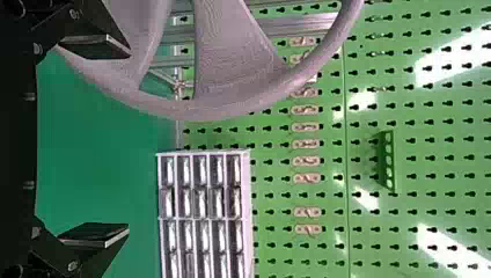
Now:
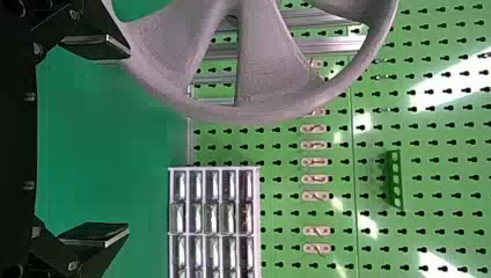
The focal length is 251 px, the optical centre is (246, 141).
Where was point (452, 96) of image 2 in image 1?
[451, 72]
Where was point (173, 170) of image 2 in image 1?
[160, 156]
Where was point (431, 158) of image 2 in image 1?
[426, 138]
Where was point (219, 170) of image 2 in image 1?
[206, 155]
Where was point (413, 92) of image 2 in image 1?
[411, 69]
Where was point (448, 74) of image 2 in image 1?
[449, 49]
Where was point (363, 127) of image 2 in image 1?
[356, 107]
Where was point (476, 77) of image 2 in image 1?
[479, 51]
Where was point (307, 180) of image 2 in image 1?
[298, 162]
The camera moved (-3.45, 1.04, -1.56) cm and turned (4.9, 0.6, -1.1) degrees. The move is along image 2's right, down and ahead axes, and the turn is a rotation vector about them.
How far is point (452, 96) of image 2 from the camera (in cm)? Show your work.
Match in image 1: (451, 72)
Lens distortion: small
With the camera's turn undone = (451, 72) rotated by (-4.9, -0.6, 1.1) degrees = (444, 99)
Disparity in x = 444 - 452 = -8 px, too small to triangulate
Estimated depth ≈ 73.0 cm
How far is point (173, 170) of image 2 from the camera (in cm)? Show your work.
Match in image 1: (160, 156)
Lens distortion: small
With the camera's turn undone = (160, 156) rotated by (-4.9, -0.6, 1.1) degrees = (156, 176)
Disparity in x = 156 - 173 = -17 px
Pixels from centre = 156 - 246 = -90 px
Depth = (focal length * move right - pixels from centre * move ahead) / disparity = (251 * (-3.45) - (-90) * (-1.56)) / (-17) = (-865.95 - 140.4) / (-17) = -1006.35 / (-17) = 59.2 cm
